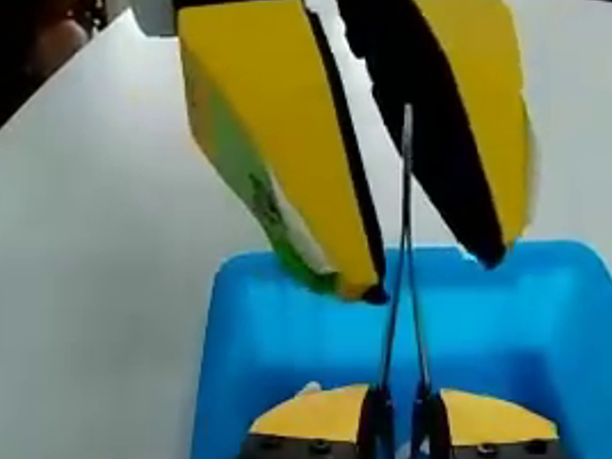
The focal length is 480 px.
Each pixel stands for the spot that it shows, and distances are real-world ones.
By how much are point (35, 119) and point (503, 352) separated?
371 millimetres

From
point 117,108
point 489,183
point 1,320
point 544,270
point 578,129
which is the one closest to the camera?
point 489,183

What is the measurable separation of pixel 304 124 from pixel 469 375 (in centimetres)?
12.8

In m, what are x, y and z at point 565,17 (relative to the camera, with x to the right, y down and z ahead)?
(0.332, -0.278, 0.521)

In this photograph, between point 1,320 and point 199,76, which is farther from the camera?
point 1,320

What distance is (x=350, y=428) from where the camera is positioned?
9.2cm

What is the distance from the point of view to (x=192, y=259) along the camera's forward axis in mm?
226

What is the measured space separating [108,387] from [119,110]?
0.775 ft

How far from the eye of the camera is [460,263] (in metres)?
0.15

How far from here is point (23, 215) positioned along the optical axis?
25.4cm

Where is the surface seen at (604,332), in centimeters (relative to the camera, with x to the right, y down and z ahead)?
(9.0, 3.5, 12.8)

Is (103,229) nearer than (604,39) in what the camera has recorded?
Yes

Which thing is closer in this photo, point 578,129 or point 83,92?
point 578,129

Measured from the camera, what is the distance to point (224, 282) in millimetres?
143

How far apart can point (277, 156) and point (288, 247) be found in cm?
1.7

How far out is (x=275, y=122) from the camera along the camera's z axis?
0.248ft

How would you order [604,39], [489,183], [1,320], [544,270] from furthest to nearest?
[604,39], [1,320], [544,270], [489,183]

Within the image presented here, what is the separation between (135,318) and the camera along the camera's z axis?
199mm

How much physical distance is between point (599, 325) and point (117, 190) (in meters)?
0.25

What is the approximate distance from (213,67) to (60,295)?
17.8 centimetres

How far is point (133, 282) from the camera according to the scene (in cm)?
21.5

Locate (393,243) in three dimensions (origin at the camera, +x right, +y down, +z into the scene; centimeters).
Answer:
(4.1, 0.7, 22.7)

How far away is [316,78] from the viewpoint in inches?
3.03
